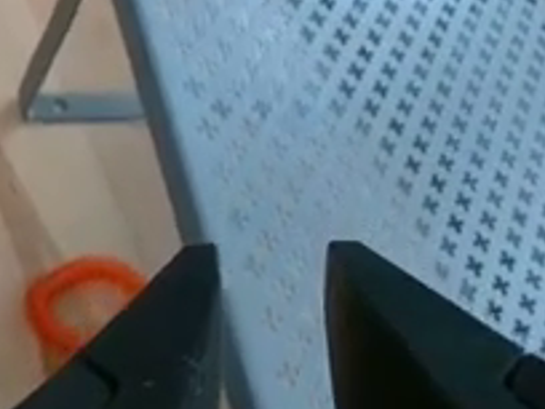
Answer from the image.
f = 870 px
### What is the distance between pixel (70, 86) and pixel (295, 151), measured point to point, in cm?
About 18.0 centimeters.

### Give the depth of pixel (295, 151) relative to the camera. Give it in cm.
About 28.9 centimeters.

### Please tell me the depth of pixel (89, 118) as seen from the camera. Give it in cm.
About 42.3 centimeters.

